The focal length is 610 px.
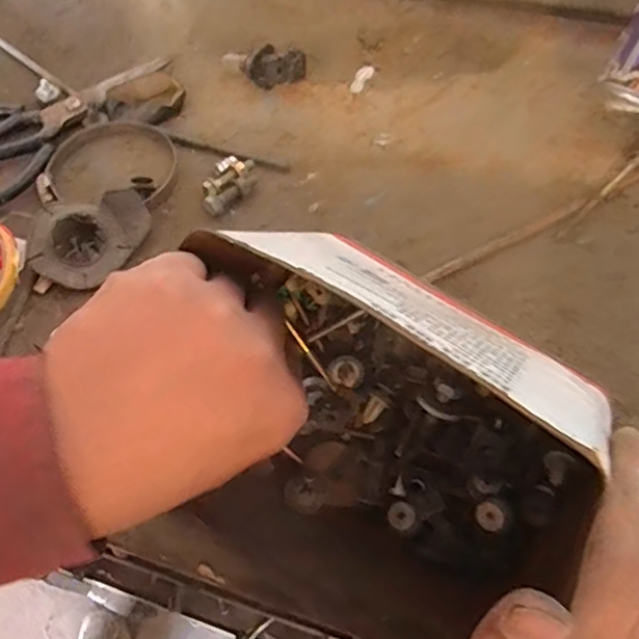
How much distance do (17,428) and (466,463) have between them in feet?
0.646

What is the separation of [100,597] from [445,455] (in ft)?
3.914

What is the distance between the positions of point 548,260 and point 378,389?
17.8 centimetres

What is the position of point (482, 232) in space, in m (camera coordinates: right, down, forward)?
(0.108, -0.058, 0.413)

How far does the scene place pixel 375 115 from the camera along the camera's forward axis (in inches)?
18.63

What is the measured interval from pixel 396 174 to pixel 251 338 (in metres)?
0.276

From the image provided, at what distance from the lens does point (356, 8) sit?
1.764ft

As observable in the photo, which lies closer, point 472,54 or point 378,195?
point 378,195

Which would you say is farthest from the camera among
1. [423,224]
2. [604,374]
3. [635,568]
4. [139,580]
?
[139,580]

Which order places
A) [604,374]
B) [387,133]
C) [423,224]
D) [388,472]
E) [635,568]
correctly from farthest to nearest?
[387,133], [423,224], [604,374], [388,472], [635,568]

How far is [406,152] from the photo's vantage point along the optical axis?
0.452 m

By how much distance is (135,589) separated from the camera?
3.883ft

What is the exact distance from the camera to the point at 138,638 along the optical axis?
4.000 ft

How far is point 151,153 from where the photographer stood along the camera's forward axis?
45.2cm

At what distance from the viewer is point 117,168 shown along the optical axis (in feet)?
1.458

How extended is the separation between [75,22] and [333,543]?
500 millimetres

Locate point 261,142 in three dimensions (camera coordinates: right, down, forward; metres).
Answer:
(-0.045, -0.134, 0.458)

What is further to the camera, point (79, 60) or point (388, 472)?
point (79, 60)

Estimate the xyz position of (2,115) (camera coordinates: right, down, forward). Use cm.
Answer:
(-24.5, -15.7, 45.4)

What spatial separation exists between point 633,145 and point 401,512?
0.340m

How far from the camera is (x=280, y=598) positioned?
0.290 m

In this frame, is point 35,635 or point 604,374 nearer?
point 604,374

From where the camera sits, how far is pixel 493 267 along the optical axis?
398mm
